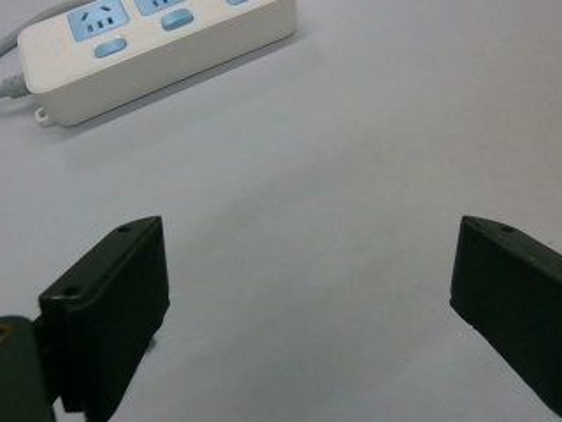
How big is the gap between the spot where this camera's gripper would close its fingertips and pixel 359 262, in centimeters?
6.5

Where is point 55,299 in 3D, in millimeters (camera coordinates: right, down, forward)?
(-38, 15, 64)

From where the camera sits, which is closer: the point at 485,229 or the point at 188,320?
the point at 485,229

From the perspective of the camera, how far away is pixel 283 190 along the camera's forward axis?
0.638 ft

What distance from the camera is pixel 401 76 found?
228 mm

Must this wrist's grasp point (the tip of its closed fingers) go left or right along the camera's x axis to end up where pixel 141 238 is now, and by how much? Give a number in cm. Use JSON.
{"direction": "left", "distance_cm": 4.1}

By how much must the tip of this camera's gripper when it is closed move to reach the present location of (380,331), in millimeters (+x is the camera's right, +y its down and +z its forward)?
(31, 42, 42)

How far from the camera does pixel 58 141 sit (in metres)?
0.226

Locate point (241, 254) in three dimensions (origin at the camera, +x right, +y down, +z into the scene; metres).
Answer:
(-0.018, 0.020, 0.179)

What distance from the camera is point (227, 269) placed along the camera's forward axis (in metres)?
0.176

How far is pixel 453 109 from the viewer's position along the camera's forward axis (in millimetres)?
212

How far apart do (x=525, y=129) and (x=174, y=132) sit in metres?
0.192

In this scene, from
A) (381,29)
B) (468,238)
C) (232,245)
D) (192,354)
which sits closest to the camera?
(468,238)

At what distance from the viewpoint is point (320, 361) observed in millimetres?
152

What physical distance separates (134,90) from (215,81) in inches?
1.92

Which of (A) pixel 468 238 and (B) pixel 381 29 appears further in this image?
(B) pixel 381 29

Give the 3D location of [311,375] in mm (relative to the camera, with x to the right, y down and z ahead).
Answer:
(12, 65, 150)

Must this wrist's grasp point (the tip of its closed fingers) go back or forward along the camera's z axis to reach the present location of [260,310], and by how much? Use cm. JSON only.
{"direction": "forward", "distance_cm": 5.1}

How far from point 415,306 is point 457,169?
0.076 m

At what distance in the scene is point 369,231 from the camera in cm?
17.9

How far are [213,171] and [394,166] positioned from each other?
9.5cm

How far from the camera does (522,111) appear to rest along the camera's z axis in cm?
20.7

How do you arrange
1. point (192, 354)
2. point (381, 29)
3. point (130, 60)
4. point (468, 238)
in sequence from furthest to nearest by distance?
point (381, 29) → point (130, 60) → point (192, 354) → point (468, 238)

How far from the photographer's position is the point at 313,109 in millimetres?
220

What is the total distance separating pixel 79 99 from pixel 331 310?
18.1 centimetres

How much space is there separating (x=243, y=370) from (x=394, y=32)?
8.79 inches

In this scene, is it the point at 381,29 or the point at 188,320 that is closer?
the point at 188,320
